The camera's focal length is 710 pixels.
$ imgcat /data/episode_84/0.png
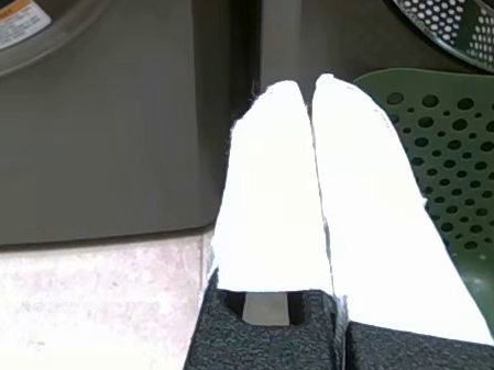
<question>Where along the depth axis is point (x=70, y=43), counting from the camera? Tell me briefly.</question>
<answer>Looks like 75.2 cm.</answer>
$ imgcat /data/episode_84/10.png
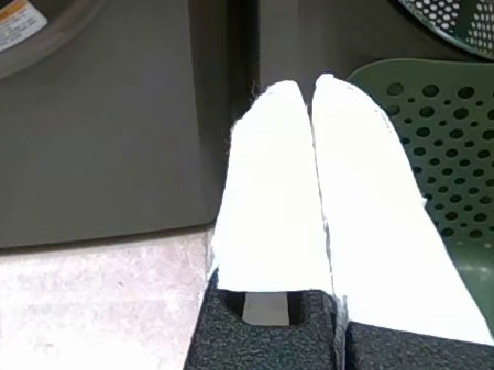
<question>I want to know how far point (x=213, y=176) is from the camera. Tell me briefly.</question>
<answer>Point (x=213, y=176) sits about 92.8 cm away.</answer>
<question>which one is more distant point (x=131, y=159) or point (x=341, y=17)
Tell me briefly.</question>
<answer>Point (x=131, y=159) is further.</answer>
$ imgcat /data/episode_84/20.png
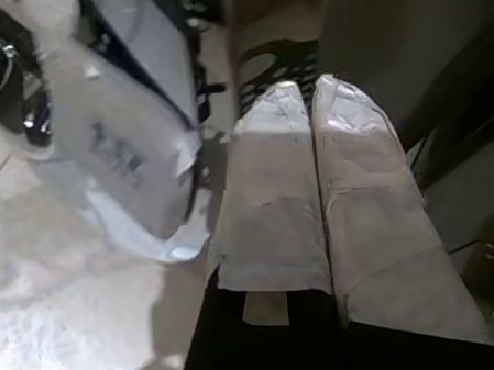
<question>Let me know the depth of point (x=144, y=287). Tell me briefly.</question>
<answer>77.8 cm, roughly.</answer>
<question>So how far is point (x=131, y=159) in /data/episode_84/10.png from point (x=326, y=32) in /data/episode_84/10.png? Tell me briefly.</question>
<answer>It comes to 29.4 cm.</answer>
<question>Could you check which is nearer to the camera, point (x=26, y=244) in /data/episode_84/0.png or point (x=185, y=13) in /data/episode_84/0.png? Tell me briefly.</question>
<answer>That's point (x=185, y=13) in /data/episode_84/0.png.</answer>
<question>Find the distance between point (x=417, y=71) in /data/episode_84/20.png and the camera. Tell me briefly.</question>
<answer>It's 54.1 cm away.</answer>
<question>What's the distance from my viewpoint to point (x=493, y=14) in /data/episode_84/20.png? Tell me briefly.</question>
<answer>Roughly 45.2 cm.</answer>
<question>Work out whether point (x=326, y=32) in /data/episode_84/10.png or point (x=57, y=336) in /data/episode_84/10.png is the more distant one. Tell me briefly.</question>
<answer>point (x=57, y=336) in /data/episode_84/10.png</answer>
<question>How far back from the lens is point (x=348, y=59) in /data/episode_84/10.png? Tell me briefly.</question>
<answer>76.8 cm or so.</answer>
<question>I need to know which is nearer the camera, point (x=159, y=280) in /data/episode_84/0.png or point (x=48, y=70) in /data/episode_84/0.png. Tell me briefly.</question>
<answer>Looks like point (x=48, y=70) in /data/episode_84/0.png.</answer>
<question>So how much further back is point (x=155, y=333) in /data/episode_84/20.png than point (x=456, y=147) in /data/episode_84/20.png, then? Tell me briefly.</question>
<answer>The gap is 12.2 cm.</answer>
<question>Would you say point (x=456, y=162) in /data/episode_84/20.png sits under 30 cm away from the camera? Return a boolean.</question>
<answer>false</answer>
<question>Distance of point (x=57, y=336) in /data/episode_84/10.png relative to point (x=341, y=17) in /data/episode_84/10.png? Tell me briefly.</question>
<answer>Approximately 51.2 cm.</answer>
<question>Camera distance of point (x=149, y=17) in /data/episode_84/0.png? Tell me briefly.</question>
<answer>Looks like 74.3 cm.</answer>
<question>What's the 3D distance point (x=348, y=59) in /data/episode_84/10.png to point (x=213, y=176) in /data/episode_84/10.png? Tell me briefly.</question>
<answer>Roughly 25.4 cm.</answer>
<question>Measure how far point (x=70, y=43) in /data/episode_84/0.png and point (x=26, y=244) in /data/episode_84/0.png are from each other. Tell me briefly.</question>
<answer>approx 33.2 cm</answer>
